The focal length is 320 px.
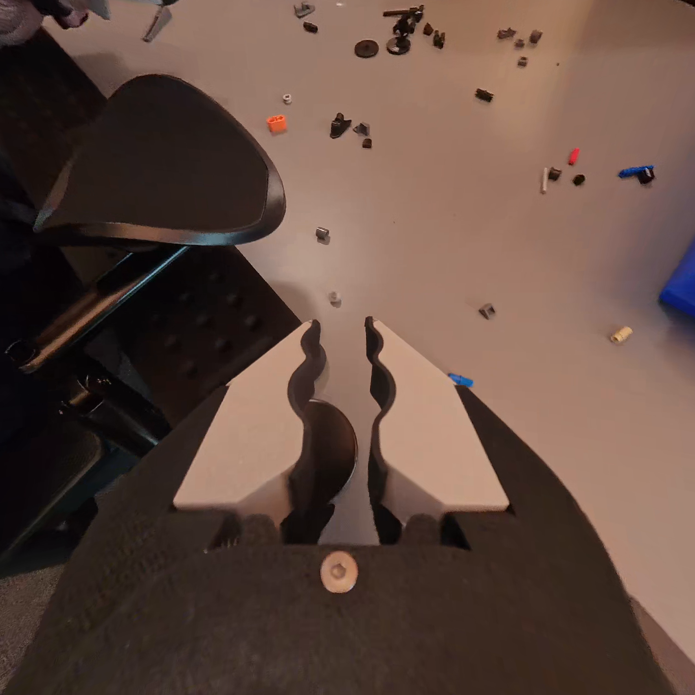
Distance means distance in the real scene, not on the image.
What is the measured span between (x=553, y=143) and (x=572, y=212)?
2.80 inches

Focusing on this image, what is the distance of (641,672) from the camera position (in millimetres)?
43

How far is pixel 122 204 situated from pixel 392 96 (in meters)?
0.269

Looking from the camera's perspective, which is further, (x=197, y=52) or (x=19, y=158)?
(x=197, y=52)

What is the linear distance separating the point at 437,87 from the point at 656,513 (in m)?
0.361

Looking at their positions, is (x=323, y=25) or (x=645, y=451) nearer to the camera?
(x=645, y=451)

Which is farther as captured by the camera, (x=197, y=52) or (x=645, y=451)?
(x=197, y=52)

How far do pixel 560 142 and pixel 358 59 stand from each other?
0.672 feet

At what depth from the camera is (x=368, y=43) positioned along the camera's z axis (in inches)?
12.50

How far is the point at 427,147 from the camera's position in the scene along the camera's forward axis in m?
0.271

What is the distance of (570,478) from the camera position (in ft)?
0.589

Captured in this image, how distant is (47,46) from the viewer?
31.3 cm

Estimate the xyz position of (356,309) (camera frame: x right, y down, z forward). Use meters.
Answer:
(0.006, -0.027, 0.221)

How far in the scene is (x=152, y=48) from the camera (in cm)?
33.4

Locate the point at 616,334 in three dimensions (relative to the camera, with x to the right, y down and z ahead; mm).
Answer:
(170, -8, 203)

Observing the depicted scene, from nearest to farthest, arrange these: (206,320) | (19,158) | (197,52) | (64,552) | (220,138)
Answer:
(220,138), (206,320), (19,158), (197,52), (64,552)

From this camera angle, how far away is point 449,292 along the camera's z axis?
0.734 ft

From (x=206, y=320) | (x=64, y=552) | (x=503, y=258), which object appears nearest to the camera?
(x=206, y=320)

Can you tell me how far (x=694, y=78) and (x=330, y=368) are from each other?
0.409 m

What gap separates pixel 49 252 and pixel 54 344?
20.1cm

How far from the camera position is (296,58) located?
31.8 cm

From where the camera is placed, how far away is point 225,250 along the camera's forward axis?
8.65 inches

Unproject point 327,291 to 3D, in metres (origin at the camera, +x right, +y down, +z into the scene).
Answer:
(-0.015, -0.040, 0.227)
